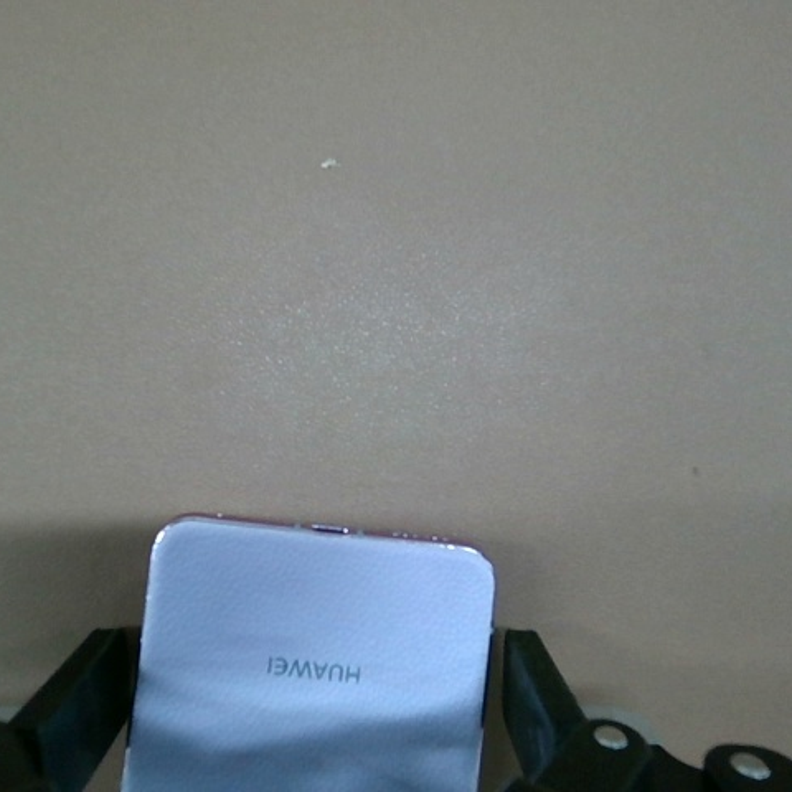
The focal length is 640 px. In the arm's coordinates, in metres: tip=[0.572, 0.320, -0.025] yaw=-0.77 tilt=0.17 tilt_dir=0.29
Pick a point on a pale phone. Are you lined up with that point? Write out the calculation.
Pale phone: pixel (312, 659)
Where the gripper would land: (316, 645)
Error right in the image ≈ -0.001 m
Error up in the image ≈ 0.007 m (measured parallel to the ground, though from here the point appears below the landing spot)
Image right, in the arm's axes = (cos(yaw), sin(yaw)) = (cos(-0.77), sin(-0.77)) = (0.718, -0.696)
Image up, in the arm's axes = (-sin(yaw), cos(yaw)) = (0.696, 0.718)
Move = error right * image right + error up * image up = -0.001 * (0.718, -0.696) + 0.007 * (0.696, 0.718) = (0.004, 0.006) m
New position = tip + move = (0.572, 0.320) + (0.004, 0.006) = (0.576, 0.326) m
Distance to move = sqrt(0.004^2 + 0.006^2) = 0.007 m
Lined up (within 0.02 m)? 0.007 < 0.02, so yes
